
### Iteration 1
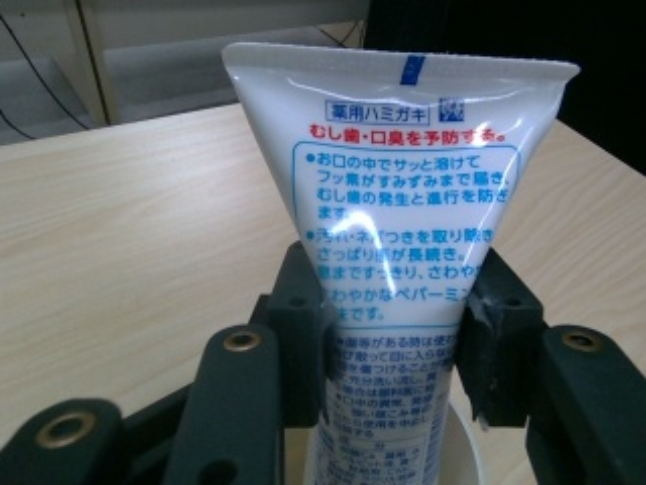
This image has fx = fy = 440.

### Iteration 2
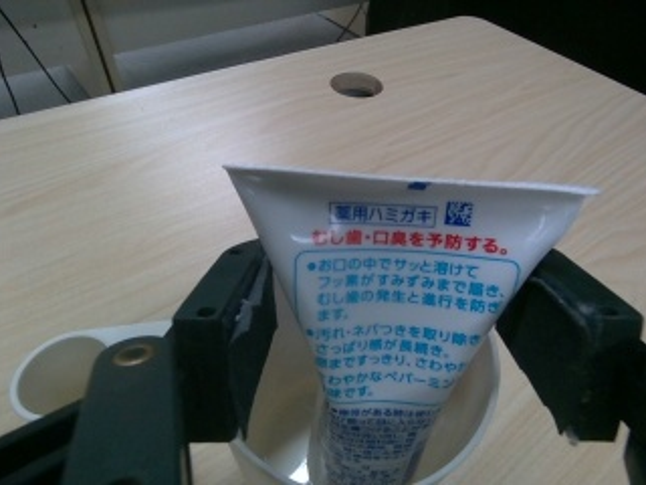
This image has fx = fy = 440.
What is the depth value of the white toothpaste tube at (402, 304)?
Estimated at 74 mm.
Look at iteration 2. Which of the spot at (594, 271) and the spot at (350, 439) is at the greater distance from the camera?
I think the spot at (594, 271).
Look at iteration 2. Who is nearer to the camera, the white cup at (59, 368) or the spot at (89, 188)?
The white cup at (59, 368) is the nearer one.
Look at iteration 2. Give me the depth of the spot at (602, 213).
It's 297 mm away.
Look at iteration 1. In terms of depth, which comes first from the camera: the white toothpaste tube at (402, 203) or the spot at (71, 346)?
The white toothpaste tube at (402, 203) is closest.
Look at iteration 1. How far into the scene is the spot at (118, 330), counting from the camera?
Approximately 246 mm.
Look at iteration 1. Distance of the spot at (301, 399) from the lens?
Depth: 78 mm.
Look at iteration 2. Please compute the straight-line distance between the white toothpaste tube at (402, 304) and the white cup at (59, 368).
Somewhere around 91 mm.
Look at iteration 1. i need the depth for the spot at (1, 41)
1125 mm.
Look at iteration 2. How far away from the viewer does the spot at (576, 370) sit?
70 mm from the camera.
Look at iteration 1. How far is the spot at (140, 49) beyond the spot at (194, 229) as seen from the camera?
Close to 1439 mm.
